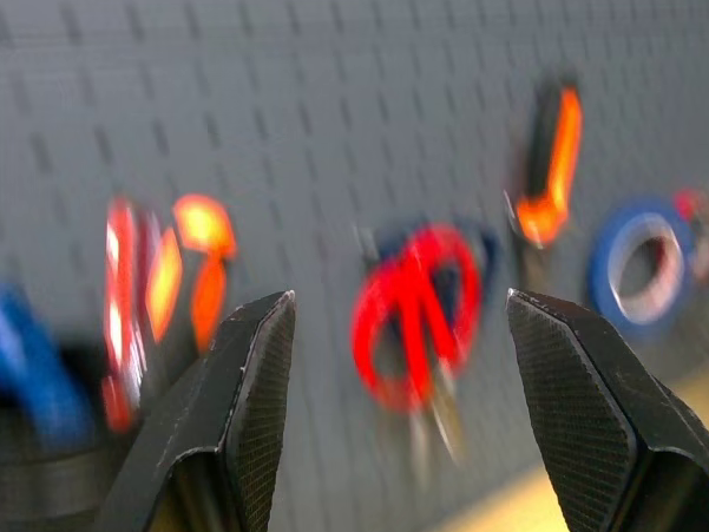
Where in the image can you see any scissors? (411, 306)
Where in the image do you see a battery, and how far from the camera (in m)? The camera can't see the battery from here.
